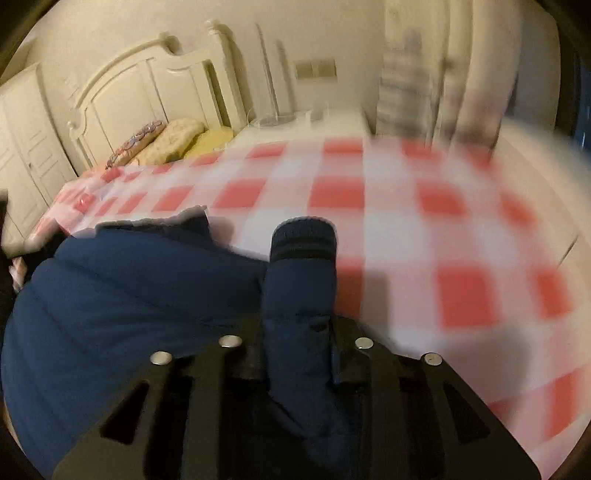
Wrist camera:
[request] Could you tell me how far apart pixel 197,65 and the white headboard at 148,81 really are in cm?
[reply] 33.6
[request] Which is farther out, pixel 352,244 or the white headboard at 148,81?
[reply] white headboard at 148,81
[request] From where this photo was taken, how far away is pixel 209,77 in cm?
[reply] 78.3
[request] How far does the camera sit from pixel 197,65 in cm?
[reply] 72.0
[request] Depth reading at pixel 445,308 in cm?
[reply] 13.1
[request] how far apart pixel 445,308 and pixel 481,259
I need it in cm.
[reply] 6.6
